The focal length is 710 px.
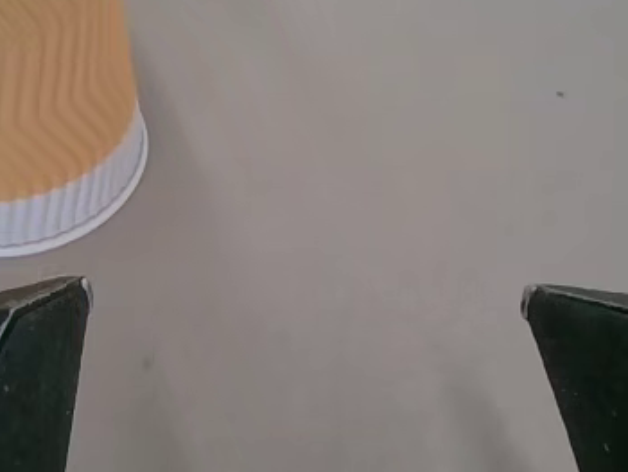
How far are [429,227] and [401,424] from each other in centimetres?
6.1

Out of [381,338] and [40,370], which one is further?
[381,338]

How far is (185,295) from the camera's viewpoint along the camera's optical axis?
174mm

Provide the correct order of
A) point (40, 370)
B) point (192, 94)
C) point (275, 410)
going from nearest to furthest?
1. point (40, 370)
2. point (275, 410)
3. point (192, 94)

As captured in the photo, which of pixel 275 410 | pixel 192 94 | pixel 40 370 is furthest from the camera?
pixel 192 94

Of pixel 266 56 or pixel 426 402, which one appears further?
pixel 266 56

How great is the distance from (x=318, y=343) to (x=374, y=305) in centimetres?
1.9

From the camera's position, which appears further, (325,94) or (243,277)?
(325,94)

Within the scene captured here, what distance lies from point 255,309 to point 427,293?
0.047 metres

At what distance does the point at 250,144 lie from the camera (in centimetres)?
20.6

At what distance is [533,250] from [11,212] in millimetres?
142

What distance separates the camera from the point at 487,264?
0.656 feet

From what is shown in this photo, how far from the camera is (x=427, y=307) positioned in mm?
188

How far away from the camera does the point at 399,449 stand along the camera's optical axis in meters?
0.163

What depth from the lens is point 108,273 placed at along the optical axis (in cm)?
17.2

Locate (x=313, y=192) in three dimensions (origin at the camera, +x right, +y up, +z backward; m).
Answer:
(-0.001, 0.012, -0.201)

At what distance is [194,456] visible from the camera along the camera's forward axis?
15.1 centimetres

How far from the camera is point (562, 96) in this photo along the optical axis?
24.8 centimetres

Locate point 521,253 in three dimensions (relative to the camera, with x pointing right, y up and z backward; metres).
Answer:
(0.058, -0.005, -0.205)

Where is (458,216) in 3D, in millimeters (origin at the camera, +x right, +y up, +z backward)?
(41, 6, -208)

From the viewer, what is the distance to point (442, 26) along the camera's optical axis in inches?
10.09

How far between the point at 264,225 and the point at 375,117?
5.7cm

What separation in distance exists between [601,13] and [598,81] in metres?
0.041
